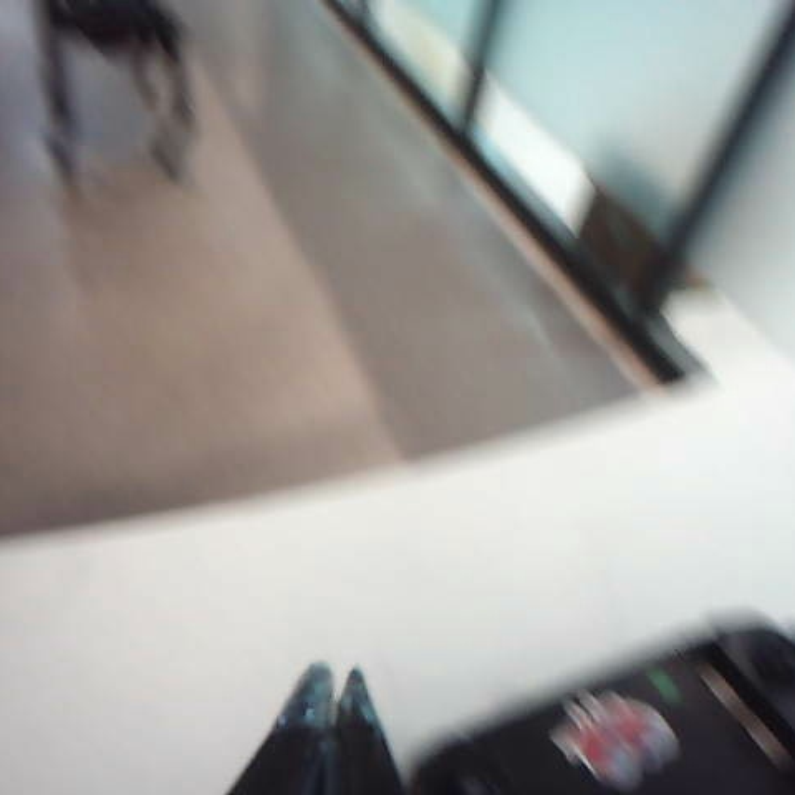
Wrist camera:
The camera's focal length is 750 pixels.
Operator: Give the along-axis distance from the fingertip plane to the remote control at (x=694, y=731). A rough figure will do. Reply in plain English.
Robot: Around 16cm forward.
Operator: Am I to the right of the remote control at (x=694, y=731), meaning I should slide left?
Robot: No.
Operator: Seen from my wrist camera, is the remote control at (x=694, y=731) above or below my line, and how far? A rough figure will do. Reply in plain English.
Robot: Move 21cm down.
